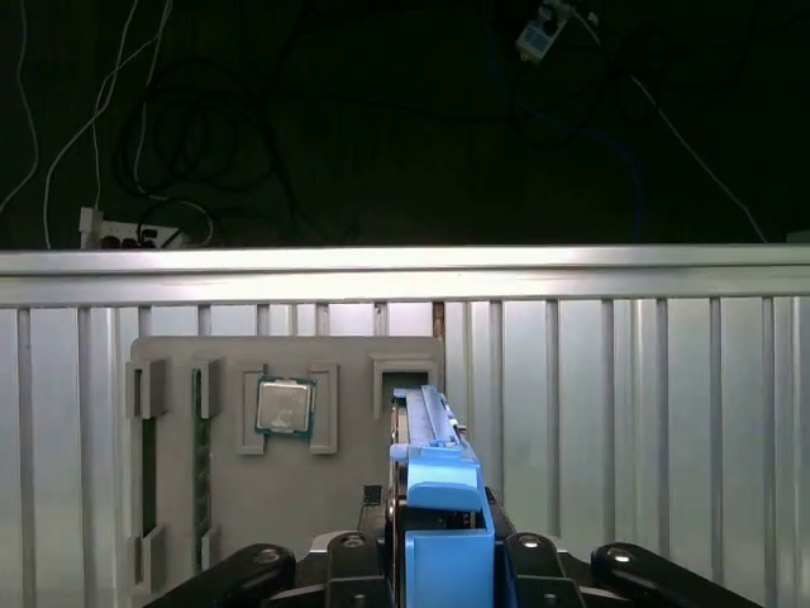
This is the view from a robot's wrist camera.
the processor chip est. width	3 cm
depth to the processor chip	32 cm
